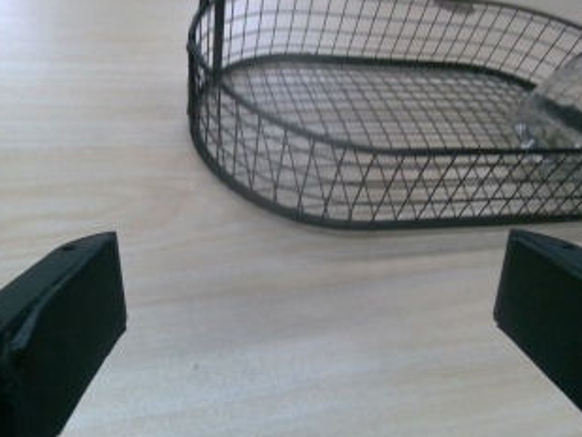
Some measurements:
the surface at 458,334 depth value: 19.4 cm
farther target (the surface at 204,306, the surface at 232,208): The surface at 232,208
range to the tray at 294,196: 22.6 cm
